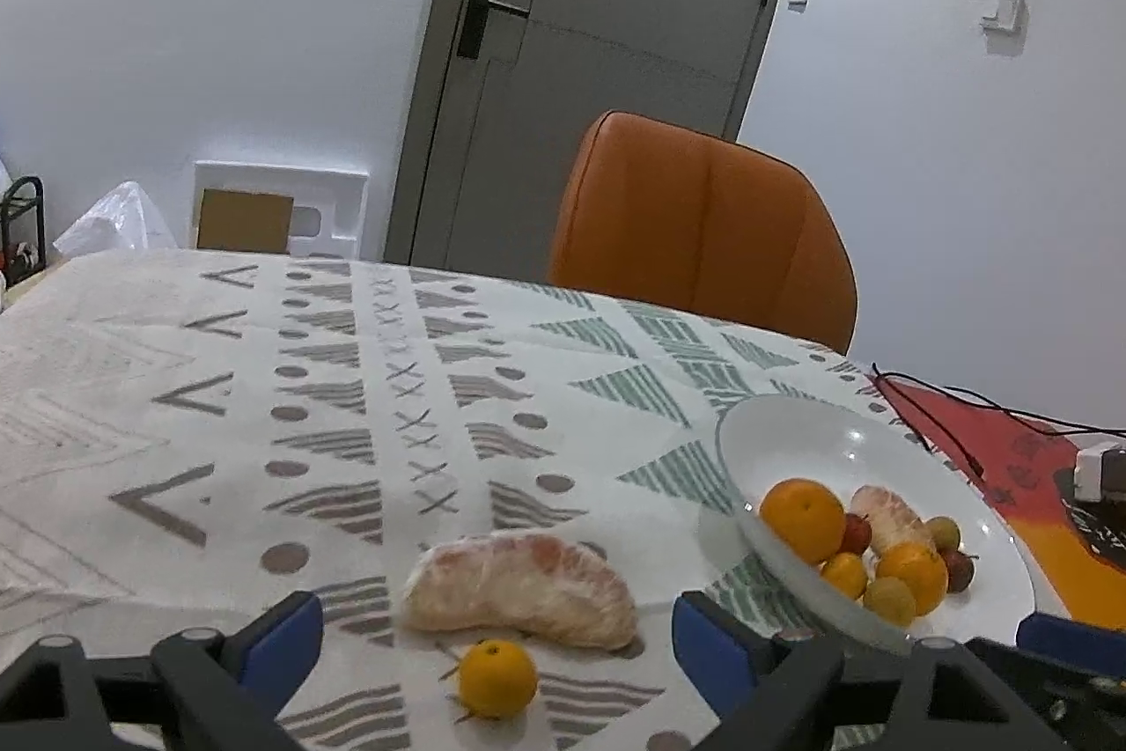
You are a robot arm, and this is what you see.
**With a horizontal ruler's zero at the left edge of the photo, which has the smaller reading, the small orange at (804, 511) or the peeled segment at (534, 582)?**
the peeled segment

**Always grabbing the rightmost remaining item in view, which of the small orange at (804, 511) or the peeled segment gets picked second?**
the peeled segment

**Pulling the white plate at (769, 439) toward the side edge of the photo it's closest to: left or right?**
right

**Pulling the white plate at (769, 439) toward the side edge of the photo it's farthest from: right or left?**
left

